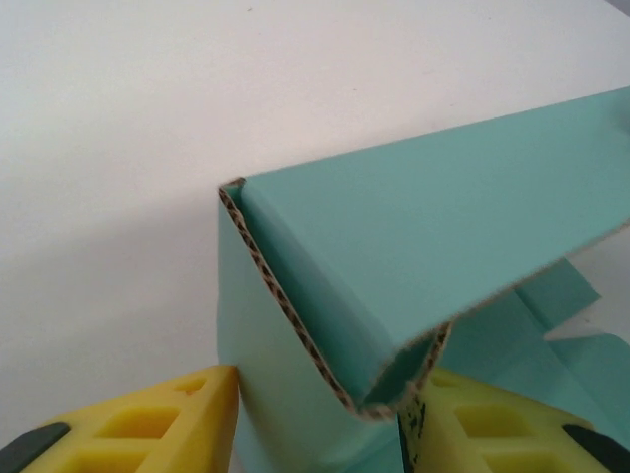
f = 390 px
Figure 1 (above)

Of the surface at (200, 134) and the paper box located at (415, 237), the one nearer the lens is the paper box located at (415, 237).
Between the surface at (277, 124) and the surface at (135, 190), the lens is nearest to the surface at (135, 190).
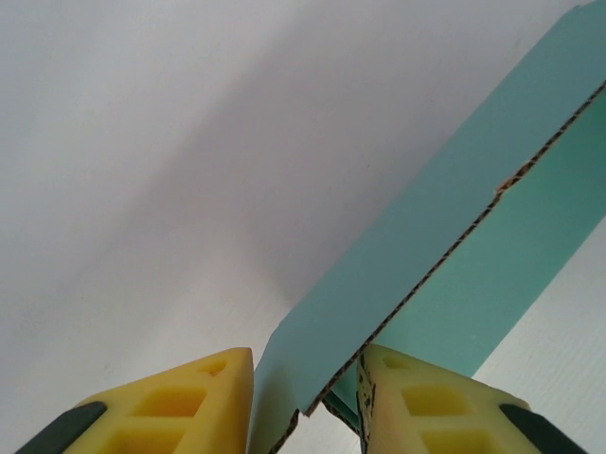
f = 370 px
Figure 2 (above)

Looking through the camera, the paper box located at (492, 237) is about 8.5 in away.
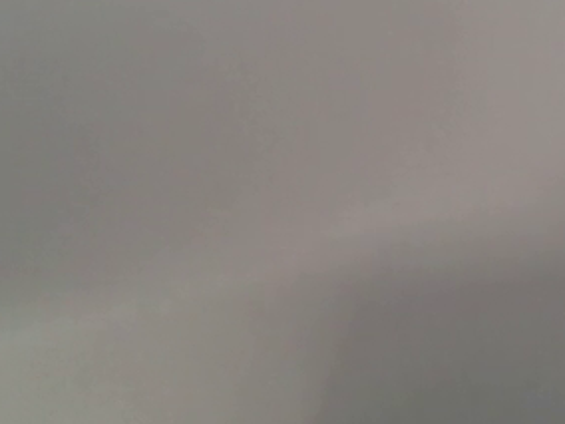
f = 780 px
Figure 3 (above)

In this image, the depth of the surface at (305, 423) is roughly 8.5 in.
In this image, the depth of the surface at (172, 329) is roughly 8.4 in.
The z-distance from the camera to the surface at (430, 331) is 9.1 in.
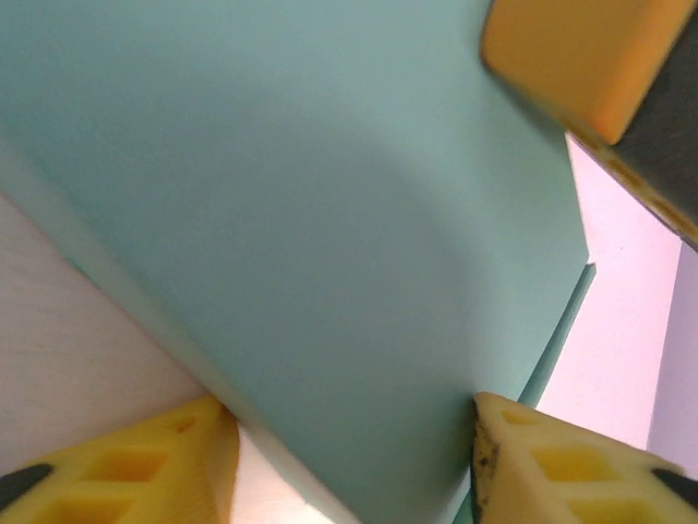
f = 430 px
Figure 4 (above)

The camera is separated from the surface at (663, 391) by 18.9 in.
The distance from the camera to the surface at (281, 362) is 2.5 in.
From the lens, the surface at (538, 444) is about 2.8 in away.
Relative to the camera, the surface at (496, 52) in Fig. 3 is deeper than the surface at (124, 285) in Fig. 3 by 1.9 in.
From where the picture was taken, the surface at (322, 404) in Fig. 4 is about 2.8 in away.
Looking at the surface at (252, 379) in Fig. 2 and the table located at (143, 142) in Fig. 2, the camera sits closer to the surface at (252, 379) in Fig. 2.
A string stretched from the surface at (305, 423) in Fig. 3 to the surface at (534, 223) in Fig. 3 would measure 3.9 in.
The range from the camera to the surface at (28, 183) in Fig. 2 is 7.9 in.
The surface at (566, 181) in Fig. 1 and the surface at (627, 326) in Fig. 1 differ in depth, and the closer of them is the surface at (566, 181) in Fig. 1.
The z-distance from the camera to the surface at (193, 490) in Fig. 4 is 2.7 in.
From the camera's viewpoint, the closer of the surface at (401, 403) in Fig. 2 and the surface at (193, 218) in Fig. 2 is the surface at (401, 403) in Fig. 2.
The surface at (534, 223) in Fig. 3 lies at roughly 9.8 in from the camera.
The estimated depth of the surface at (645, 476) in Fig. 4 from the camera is 2.4 in.
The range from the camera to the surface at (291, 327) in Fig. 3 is 8.7 in.
